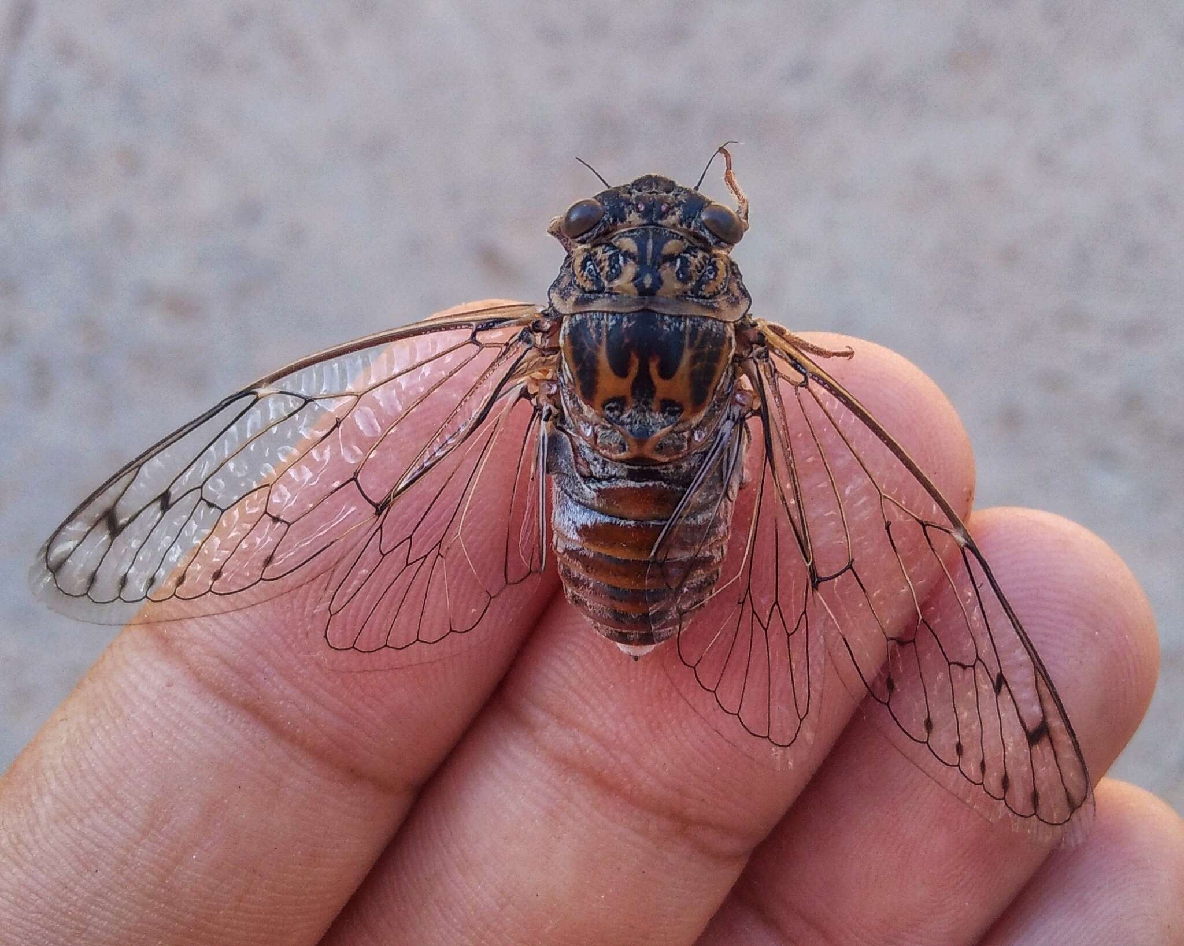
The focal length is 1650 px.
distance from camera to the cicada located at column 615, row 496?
8.5 cm.

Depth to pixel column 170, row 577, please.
8.9 cm.

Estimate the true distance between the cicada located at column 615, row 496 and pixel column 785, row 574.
1.0 cm.

